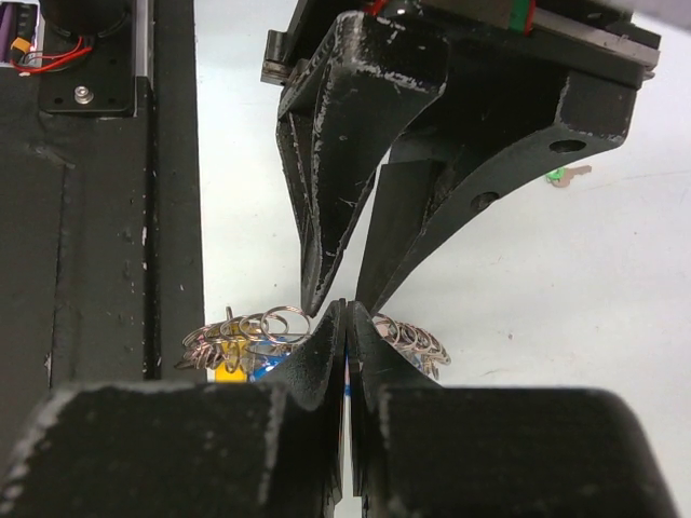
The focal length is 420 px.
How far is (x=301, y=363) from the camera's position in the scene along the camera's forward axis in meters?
0.089

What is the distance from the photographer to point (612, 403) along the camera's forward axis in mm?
34

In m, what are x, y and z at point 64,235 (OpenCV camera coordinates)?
(-0.217, -0.020, 0.316)

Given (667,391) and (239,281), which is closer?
(239,281)

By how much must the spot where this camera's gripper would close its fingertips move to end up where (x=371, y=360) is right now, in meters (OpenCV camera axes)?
(0.006, 0.004, -0.059)

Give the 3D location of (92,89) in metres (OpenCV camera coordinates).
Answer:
(-0.217, -0.145, 0.351)

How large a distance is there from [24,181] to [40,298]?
9.5 centimetres

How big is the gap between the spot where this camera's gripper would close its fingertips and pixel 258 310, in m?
0.195

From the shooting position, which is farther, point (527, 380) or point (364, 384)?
point (527, 380)

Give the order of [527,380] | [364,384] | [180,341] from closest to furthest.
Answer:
[364,384]
[180,341]
[527,380]

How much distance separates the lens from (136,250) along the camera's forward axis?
324 mm

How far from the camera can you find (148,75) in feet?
1.221

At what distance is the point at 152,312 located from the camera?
12.54 inches

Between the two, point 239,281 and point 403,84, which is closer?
point 403,84

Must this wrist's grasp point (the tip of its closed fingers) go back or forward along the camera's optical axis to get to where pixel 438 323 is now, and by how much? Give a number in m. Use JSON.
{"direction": "forward", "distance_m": 0.203}

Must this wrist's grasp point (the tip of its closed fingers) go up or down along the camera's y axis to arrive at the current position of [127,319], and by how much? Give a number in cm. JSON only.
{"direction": "down", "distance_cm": 2.6}

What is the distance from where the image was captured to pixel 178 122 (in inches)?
14.63

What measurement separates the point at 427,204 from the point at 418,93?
54mm

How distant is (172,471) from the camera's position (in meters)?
0.031

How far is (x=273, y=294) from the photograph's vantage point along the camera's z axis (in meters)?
0.336

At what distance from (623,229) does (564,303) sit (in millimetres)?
112

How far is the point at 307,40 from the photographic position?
0.131 m

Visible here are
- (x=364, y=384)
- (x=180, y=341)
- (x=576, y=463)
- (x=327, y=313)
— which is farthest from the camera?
(x=180, y=341)

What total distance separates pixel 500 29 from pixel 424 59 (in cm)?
1.7

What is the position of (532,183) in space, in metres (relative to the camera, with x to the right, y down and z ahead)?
(0.179, -0.076, 0.413)

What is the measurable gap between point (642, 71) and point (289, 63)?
10.2 cm

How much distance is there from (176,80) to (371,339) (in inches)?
14.74
